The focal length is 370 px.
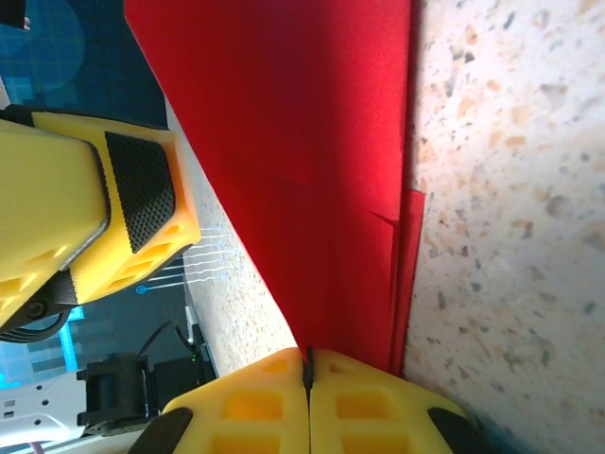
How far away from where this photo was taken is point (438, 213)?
0.065 meters

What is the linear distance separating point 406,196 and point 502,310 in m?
0.026

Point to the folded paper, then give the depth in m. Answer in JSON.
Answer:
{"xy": [302, 142], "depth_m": 0.088}

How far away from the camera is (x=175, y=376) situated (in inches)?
18.28

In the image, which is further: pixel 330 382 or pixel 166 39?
pixel 166 39

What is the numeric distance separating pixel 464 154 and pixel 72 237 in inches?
2.63

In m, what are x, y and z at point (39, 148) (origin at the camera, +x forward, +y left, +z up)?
(0.061, 0.044, 0.014)

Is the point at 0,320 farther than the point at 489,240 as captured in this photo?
Yes

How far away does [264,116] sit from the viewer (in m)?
0.091

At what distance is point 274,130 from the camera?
91 mm

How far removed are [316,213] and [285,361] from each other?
0.113 ft

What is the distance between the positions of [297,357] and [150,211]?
46 millimetres

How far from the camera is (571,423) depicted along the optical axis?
0.156ft

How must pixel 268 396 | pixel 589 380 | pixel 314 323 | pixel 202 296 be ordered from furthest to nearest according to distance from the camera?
pixel 202 296 → pixel 314 323 → pixel 268 396 → pixel 589 380

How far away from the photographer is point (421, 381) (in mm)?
76

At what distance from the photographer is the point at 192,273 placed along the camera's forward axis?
559mm

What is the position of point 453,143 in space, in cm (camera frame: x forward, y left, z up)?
(6.0, -2.4, 1.4)

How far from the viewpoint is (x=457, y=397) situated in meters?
0.066
